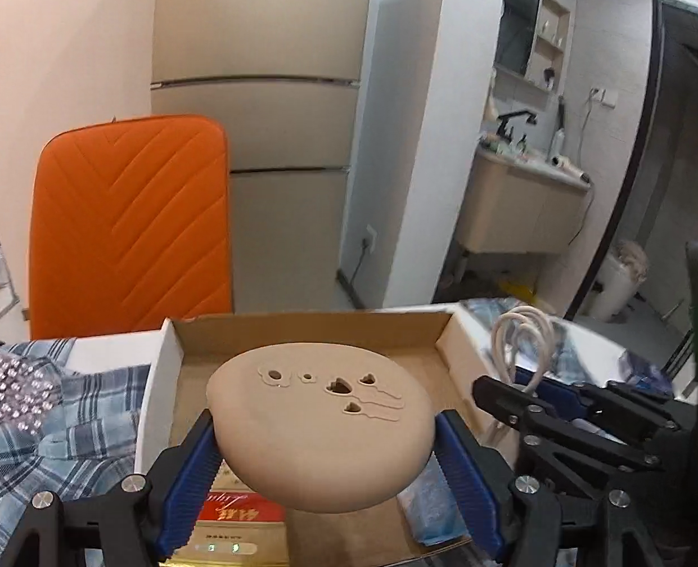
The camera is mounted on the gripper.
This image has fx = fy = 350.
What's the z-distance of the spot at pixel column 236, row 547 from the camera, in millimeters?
108

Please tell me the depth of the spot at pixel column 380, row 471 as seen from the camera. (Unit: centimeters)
8.7

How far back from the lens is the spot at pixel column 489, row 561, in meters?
0.153

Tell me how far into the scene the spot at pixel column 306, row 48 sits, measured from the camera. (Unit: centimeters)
70.3

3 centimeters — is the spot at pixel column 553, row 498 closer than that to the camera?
nope

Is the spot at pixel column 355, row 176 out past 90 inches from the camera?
nope

